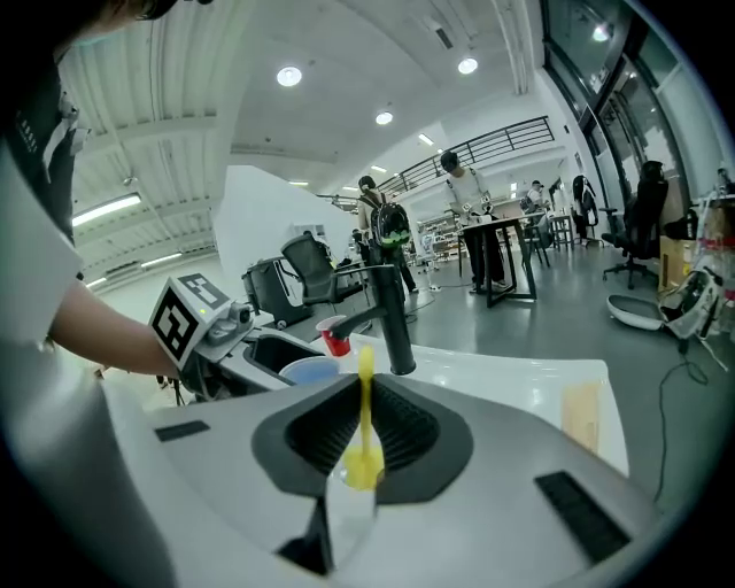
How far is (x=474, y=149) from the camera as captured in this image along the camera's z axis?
13.206 ft

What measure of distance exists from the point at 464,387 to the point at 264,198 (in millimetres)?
4315

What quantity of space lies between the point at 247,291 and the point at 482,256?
342.1cm

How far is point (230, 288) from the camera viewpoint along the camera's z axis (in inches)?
93.83

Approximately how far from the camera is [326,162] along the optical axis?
6.79 m

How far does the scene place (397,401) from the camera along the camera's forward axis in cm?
7.9

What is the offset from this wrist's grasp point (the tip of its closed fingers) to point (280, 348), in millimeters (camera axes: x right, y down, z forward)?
(-112, 28, 109)

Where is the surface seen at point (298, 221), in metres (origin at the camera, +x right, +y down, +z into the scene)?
(-1.632, -1.595, 3.751)

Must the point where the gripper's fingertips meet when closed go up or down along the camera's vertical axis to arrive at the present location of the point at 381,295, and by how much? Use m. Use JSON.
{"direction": "up", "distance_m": 0.043}

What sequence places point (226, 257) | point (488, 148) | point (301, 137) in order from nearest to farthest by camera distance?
1. point (226, 257)
2. point (488, 148)
3. point (301, 137)

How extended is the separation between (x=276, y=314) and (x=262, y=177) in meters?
3.21

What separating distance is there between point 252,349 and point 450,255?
596.9cm

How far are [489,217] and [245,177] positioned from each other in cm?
435.9

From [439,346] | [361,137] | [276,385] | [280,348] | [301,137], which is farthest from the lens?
[361,137]

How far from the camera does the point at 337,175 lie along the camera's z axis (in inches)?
297.14

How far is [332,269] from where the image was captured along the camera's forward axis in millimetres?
1413

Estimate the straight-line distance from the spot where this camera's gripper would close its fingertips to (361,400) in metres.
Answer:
0.02

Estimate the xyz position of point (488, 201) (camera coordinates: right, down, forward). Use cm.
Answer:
(124.8, -90.6, 146.8)

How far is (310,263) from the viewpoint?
144.6 cm

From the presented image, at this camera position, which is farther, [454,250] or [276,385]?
[454,250]

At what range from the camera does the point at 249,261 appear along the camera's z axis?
107.11 inches

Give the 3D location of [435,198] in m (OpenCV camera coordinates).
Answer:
(2.375, -3.182, 5.428)

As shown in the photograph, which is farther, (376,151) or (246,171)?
(376,151)

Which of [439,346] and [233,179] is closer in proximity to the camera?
[439,346]

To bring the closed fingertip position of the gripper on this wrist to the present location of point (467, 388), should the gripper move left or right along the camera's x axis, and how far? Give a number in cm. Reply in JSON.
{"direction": "right", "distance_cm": 14.4}

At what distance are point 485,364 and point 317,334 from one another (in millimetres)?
1921

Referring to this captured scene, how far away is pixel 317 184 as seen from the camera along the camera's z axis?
810.5 centimetres
